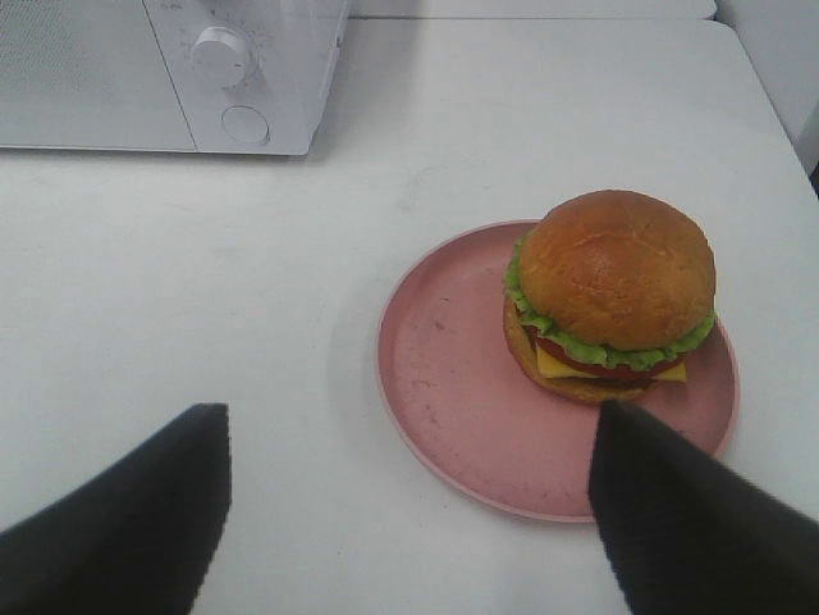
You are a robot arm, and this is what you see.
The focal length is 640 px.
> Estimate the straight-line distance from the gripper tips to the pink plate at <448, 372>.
28.8cm.
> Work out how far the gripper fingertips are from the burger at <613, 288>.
23.6cm.
